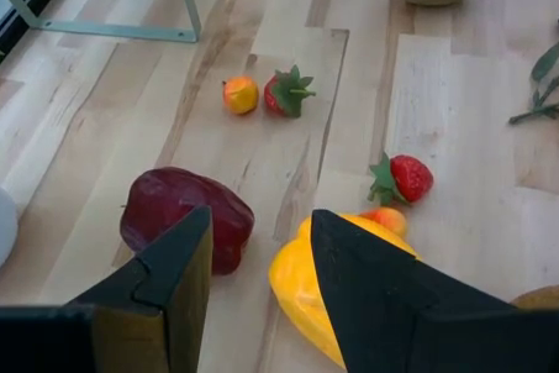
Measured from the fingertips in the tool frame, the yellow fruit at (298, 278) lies 2.7 cm to the right, 7.4 cm down and 7.4 cm forward.
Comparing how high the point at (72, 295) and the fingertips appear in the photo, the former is lower.
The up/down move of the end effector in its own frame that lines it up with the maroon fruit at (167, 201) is 5.3 cm down.
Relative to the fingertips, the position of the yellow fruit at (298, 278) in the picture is lower.
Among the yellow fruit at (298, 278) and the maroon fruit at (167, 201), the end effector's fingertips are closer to the yellow fruit.
